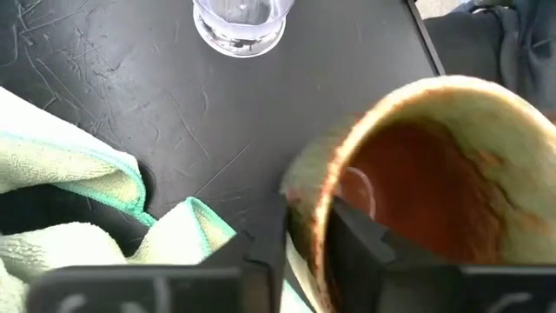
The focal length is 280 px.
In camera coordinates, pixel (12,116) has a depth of 5.9in.
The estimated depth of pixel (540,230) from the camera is 4.0in.
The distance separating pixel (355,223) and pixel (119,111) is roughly 6.9in.
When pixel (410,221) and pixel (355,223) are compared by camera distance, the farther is pixel (410,221).
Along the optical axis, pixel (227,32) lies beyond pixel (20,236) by 2.2in.
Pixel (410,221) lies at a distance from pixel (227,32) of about 6.4in.
